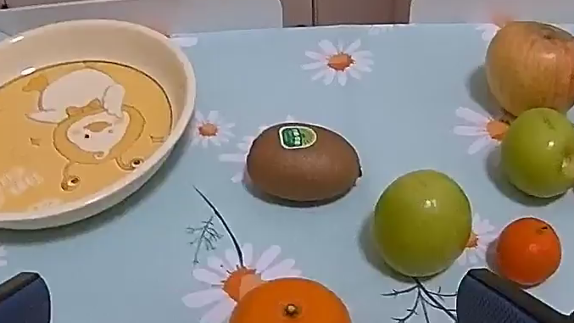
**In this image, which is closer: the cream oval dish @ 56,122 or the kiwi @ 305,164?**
The kiwi.

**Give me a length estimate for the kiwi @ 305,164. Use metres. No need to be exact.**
Roughly 0.07 m.

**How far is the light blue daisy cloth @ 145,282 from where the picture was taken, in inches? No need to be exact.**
Roughly 13 in.

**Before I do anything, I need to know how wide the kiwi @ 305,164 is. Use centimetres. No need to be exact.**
Roughly 5 cm.

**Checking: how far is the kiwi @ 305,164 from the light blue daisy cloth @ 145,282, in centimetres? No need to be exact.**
Roughly 11 cm.

